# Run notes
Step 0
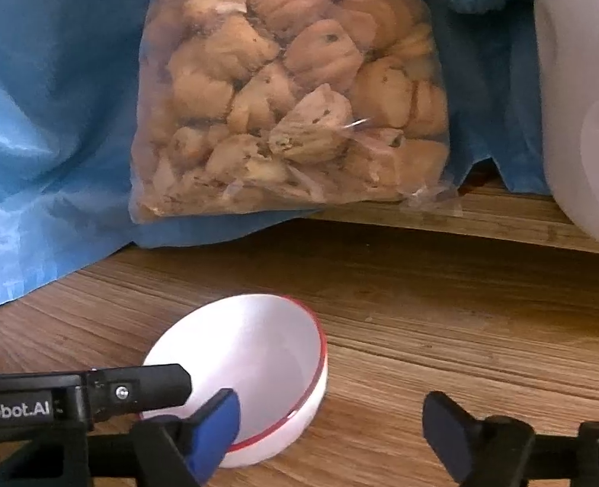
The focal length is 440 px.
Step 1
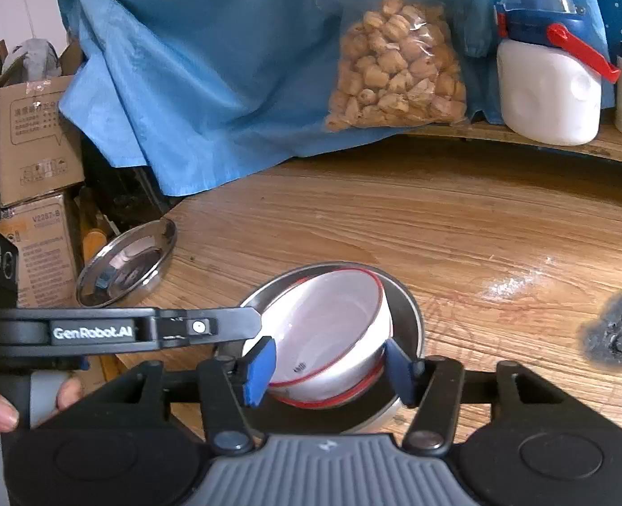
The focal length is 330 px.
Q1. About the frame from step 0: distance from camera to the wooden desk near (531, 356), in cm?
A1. 17.4 centimetres from the camera.

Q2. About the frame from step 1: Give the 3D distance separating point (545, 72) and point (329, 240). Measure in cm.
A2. About 26.6 centimetres apart.

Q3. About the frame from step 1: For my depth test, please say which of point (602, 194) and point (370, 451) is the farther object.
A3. Point (602, 194) sits farther back.

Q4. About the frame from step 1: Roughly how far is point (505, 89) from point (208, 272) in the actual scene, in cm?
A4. Roughly 36.1 centimetres in a straight line.

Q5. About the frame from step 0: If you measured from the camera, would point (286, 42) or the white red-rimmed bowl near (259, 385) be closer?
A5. Point (286, 42) sits closer.

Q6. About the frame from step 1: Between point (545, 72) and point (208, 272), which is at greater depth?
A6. It's point (208, 272).

